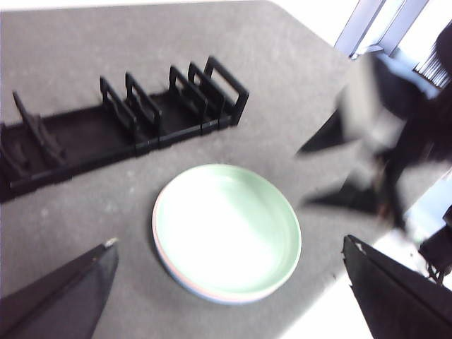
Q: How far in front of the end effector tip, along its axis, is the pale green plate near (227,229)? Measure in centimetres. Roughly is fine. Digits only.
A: 31
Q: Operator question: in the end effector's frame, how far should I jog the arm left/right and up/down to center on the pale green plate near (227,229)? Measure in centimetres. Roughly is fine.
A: left 1; down 18
